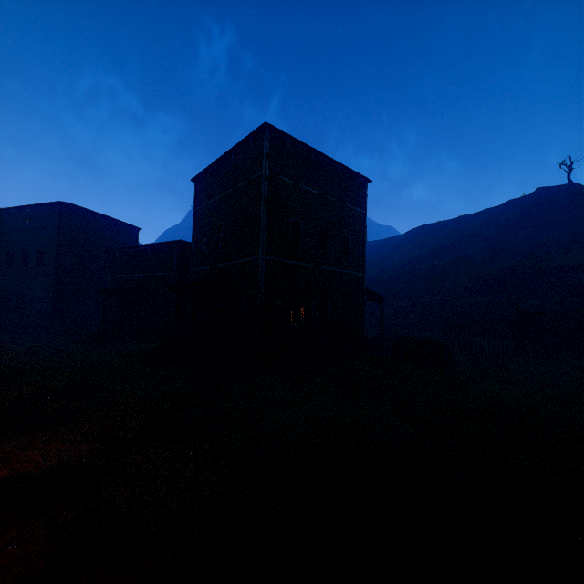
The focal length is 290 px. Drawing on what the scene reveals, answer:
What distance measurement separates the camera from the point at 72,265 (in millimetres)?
25469

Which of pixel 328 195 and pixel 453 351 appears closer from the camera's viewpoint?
pixel 328 195

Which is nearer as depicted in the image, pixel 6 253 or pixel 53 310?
pixel 53 310

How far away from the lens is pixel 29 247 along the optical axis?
83.4 feet

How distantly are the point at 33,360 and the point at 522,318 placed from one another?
28544mm

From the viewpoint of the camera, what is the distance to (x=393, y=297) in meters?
36.6

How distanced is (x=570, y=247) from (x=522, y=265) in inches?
274

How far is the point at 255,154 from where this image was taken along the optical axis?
46.5ft

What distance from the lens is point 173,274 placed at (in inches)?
800

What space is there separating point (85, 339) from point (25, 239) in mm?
14026

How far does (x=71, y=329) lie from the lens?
23625 mm

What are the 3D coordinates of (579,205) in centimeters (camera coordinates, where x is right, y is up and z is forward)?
(3642, 1091, 3694)

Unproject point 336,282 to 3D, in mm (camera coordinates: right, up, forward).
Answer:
(2520, 546, 16625)

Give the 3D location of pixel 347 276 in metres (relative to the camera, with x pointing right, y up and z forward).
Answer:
(3.27, 0.89, 17.30)

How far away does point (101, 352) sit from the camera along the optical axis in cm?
1577

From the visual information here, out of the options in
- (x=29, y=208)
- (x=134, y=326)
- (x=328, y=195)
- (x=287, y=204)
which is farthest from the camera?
(x=29, y=208)

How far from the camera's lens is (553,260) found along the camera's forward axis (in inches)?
1016

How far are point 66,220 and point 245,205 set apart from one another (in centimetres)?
1990

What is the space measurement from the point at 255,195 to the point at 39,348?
49.6 feet

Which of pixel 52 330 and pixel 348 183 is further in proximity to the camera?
pixel 52 330

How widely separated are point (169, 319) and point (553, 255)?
3420 cm

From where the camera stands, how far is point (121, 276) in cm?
2325

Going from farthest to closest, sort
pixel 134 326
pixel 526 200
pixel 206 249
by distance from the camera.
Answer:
1. pixel 526 200
2. pixel 134 326
3. pixel 206 249
